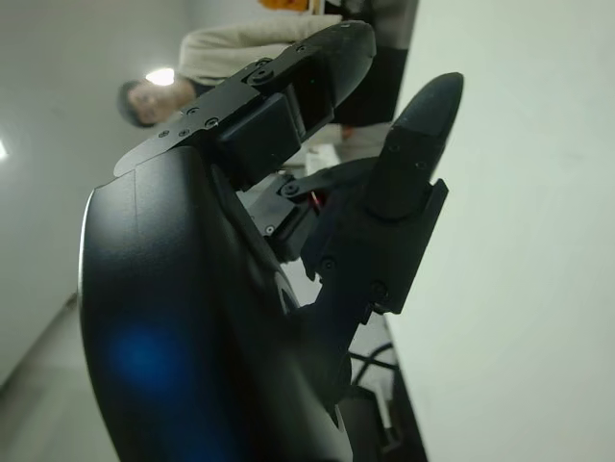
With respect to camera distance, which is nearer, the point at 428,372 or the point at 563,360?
the point at 563,360

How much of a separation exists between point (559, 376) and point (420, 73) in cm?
46.5

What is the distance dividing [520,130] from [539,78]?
1.80 inches

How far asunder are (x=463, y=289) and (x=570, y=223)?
0.556 feet

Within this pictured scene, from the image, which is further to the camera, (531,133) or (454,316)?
(454,316)

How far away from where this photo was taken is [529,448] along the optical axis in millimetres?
258

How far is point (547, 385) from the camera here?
0.792ft

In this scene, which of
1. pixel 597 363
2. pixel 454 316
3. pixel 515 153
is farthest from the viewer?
pixel 454 316

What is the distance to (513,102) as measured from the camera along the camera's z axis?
27.9 centimetres

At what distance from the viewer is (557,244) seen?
0.233m

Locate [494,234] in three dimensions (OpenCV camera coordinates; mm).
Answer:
(212, 12, 311)

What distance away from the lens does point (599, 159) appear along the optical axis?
0.196 metres

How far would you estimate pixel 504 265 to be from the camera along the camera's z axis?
0.966 feet

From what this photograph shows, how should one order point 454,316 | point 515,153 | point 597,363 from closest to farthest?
point 597,363 < point 515,153 < point 454,316

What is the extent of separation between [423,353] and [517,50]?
0.452m

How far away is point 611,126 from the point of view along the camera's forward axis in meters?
0.186

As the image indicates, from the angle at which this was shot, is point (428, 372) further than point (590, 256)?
Yes

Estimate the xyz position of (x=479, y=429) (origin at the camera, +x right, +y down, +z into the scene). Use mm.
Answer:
(216, 248, 339)

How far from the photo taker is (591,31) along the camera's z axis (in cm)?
19.4

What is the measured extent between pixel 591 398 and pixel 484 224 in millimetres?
179

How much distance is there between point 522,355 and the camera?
272 millimetres

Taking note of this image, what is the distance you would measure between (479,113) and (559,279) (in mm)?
204

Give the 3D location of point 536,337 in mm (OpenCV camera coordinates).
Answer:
(214, 103, 255)
